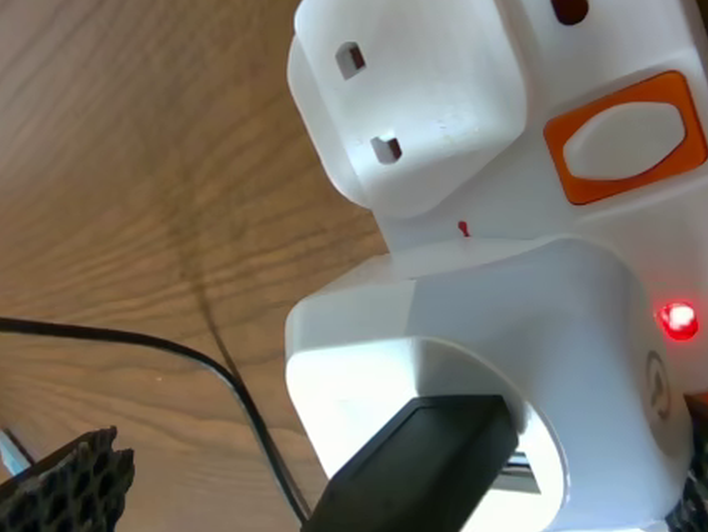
> Which of the black plug or the red light leaves more empty space between itself and the bottom of the image?
1. the black plug 2. the red light
2.
> Would the test x < width / 2 evaluate to true for the orange switch?
1. yes 2. no
2.
> Suppose a robot labels objects in order along a horizontal pass, and the black plug gets a later label than the red light. Did it start at the right or left?
1. right 2. left
1.
